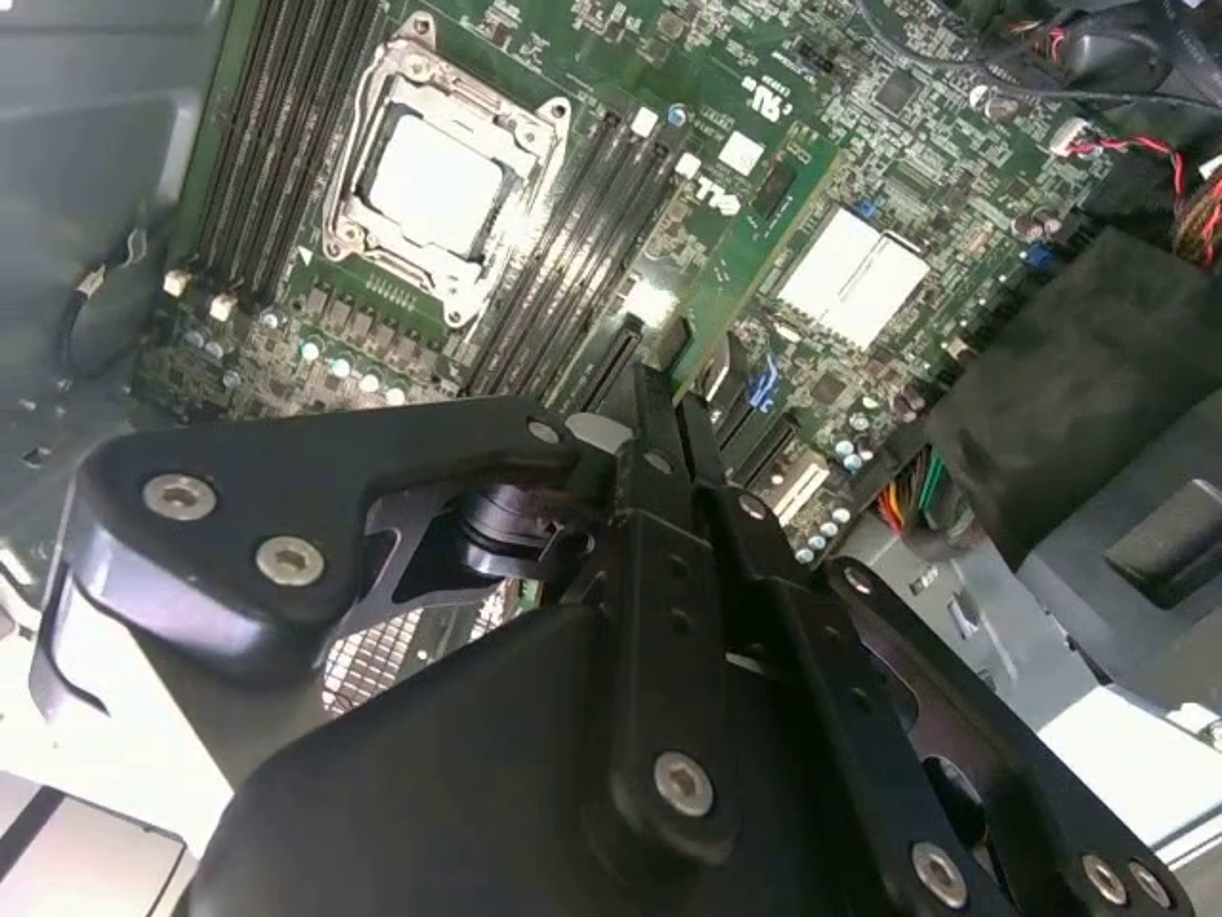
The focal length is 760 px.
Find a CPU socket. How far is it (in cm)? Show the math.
Pixel: (447, 170)
Endpoints: (354, 123), (537, 225)
Size in pixels = √((537 - 354)² + (225 - 123)²) = 210 px
Actual size ≈ 7.8 cm
Distance from the camera = focal length · actual size / size in pixels = 760 · 7.8 / 210 = 28.2 cm
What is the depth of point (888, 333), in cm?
31.4
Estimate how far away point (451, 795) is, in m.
0.06
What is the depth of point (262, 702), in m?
0.07
